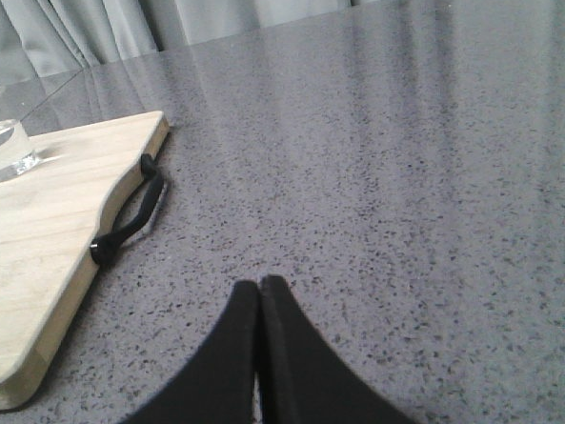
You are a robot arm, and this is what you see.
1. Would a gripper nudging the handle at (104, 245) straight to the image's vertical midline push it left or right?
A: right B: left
A: right
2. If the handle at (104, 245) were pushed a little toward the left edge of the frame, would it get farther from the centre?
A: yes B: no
A: yes
